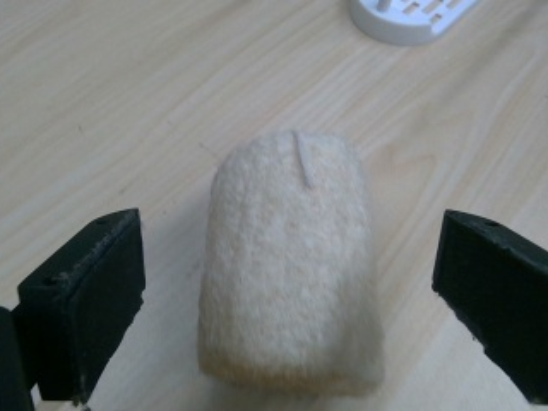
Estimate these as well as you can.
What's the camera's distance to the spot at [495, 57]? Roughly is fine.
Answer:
about 24 centimeters
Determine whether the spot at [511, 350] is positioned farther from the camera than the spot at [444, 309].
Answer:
no
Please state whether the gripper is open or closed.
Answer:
It is open.
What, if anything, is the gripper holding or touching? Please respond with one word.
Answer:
Nothing
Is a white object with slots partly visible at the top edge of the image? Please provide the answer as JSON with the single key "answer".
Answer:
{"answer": "yes"}
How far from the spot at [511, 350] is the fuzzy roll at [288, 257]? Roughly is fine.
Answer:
about 6 centimeters
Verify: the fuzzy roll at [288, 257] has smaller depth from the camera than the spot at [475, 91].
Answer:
yes
